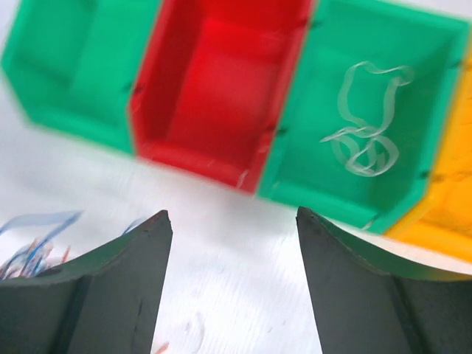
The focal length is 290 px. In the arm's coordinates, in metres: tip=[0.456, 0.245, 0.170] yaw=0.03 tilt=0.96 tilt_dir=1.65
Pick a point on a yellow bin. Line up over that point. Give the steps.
Yellow bin: pixel (450, 191)
Going straight down, the gripper lands at: (246, 208)
Error right in the image ≈ 0.206 m
Error up in the image ≈ 0.018 m
Image right, in the arm's axes = (cos(yaw), sin(yaw)) = (cos(0.03), sin(0.03)) = (1.000, 0.030)
Image up, in the arm's axes = (-sin(yaw), cos(yaw)) = (-0.030, 1.000)
Move = error right × image right + error up × image up = 0.206 × (1.000, 0.030) + 0.018 × (-0.030, 1.000) = (0.205, 0.024) m
Goal = tip + move = (0.456, 0.245) + (0.205, 0.024) = (0.661, 0.269) m
Length of the move = √(0.205² + 0.024²) = 0.206 m
Lined up before the move (within 0.02 m)? 0.206 ≥ 0.02, so no
